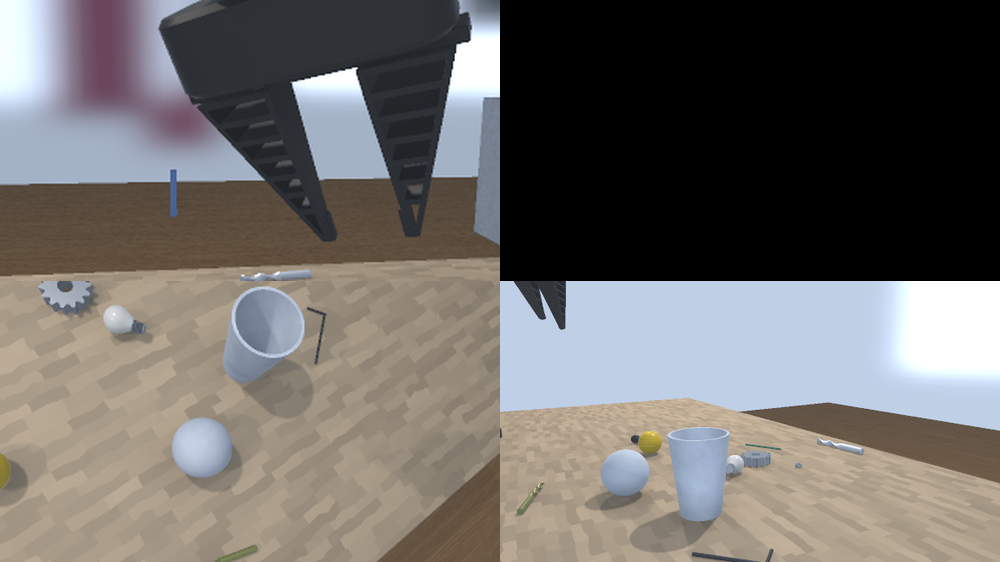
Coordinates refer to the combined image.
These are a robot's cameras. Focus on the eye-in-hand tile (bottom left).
which one closer to camera, the hex key located at <320, 330> or the ball located at <201, 448>?
Options: the ball | the hex key
Answer: the ball
Estimate the real-world distance between the cup located at <263, 330> and the bulb located at <122, 321>.
Options: 14.0 centimetres | 20.3 centimetres
Answer: 14.0 centimetres
Tell me the distance between the camera and the bulb located at <122, 321>.
Options: 32.1 centimetres | 66.5 centimetres | 46.2 centimetres
Answer: 32.1 centimetres
